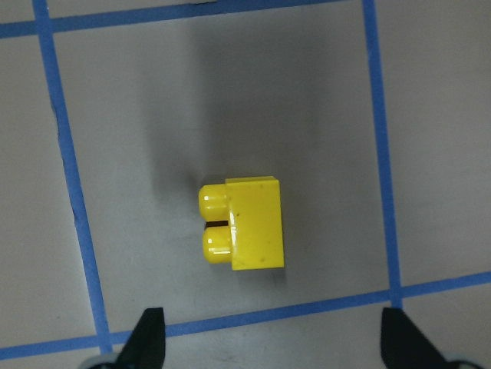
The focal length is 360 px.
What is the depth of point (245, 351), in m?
0.293
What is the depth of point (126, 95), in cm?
26.0
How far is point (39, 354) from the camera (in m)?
0.279
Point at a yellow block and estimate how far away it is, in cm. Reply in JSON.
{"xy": [249, 242], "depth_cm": 24.9}
